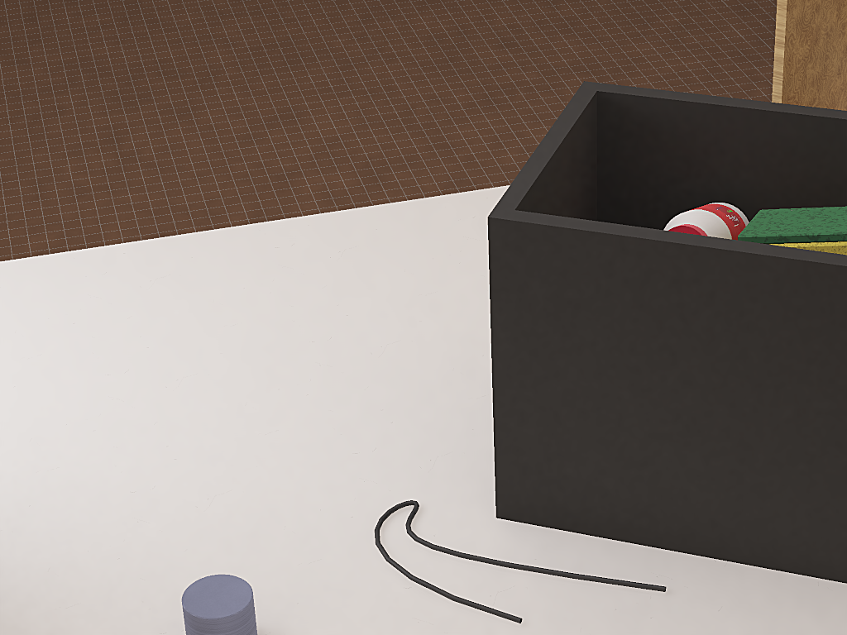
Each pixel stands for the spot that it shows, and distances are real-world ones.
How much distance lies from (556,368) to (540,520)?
0.386ft

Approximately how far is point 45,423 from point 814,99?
0.61m

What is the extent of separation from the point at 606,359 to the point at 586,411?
0.138 feet

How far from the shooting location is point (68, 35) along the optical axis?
3.71 metres

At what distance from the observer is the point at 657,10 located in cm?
369.7

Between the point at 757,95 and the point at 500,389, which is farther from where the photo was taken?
the point at 757,95

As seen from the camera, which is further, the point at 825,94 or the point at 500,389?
the point at 825,94

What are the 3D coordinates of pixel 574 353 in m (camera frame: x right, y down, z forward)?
(0.091, 0.022, 1.217)

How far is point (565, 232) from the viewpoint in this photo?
117.7 centimetres

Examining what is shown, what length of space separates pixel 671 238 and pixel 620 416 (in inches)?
5.05

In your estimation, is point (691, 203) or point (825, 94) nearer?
point (691, 203)

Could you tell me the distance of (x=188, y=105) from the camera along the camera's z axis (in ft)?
11.23

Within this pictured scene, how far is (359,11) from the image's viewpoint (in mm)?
3749

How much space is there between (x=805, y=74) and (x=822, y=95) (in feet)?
0.14

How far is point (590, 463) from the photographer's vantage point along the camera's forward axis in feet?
4.12

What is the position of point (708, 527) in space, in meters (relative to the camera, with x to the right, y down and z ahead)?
(0.176, 0.130, 1.247)

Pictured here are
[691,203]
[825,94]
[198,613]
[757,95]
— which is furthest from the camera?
[757,95]

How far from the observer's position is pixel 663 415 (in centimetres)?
121.7

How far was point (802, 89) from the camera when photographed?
149.1cm

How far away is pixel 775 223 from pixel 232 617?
0.40 meters

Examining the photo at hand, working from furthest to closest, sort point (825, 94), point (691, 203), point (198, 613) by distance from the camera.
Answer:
point (825, 94)
point (691, 203)
point (198, 613)

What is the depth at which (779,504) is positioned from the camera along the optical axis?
1220 millimetres

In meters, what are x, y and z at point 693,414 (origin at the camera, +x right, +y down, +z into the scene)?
(0.162, 0.058, 1.209)
